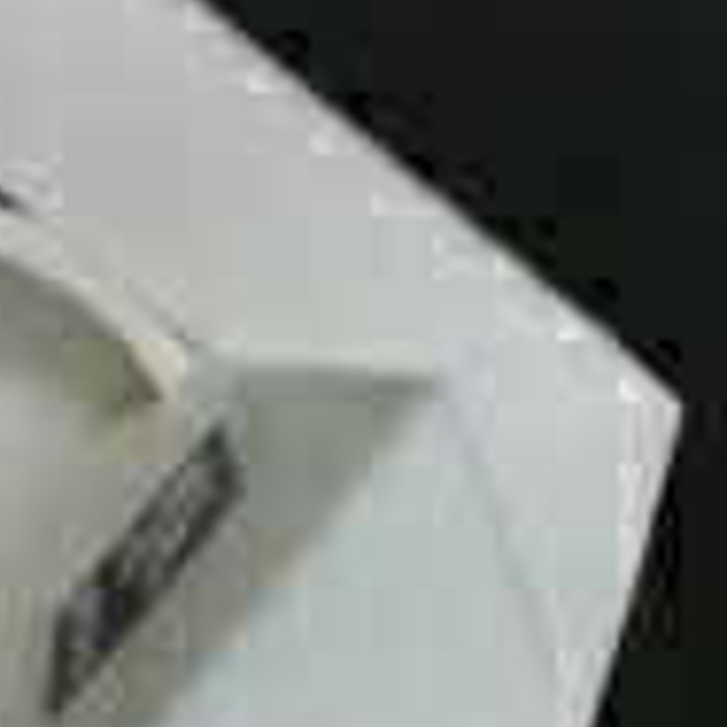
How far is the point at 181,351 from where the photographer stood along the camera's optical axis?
144 millimetres

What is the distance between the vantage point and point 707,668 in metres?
0.190

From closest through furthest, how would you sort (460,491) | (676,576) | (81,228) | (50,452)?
(460,491) < (81,228) < (50,452) < (676,576)

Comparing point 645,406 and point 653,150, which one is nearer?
point 645,406

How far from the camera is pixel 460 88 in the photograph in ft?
0.574

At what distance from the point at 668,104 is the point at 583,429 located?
0.133ft

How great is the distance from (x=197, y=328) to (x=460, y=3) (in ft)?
0.169

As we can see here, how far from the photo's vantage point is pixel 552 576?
0.153 meters

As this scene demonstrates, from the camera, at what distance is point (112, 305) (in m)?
0.142

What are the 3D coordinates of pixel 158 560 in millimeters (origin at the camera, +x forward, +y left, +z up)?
(105, 18, -10)

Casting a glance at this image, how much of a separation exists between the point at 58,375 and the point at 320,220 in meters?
0.041

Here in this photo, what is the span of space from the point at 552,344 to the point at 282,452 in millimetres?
61

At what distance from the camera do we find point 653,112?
179 mm

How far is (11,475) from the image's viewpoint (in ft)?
0.533

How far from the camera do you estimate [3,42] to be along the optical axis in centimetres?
13.6

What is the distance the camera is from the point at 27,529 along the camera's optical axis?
164 millimetres

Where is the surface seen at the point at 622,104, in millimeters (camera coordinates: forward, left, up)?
(178, -37, 21)

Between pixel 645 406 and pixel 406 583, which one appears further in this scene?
pixel 645 406

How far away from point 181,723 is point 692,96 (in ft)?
0.395

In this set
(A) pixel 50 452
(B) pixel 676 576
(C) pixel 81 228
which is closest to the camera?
(C) pixel 81 228

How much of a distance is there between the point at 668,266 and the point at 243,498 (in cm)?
10.1

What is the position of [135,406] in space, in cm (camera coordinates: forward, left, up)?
(15.9, 3.0, -0.3)

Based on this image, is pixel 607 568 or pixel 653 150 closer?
pixel 607 568
